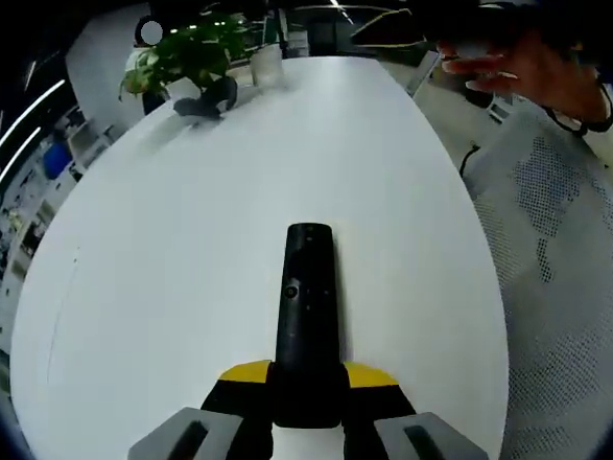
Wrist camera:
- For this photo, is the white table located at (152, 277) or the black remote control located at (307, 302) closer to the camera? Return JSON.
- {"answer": "black remote control"}
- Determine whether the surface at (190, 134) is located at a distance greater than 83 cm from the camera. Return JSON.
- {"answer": false}
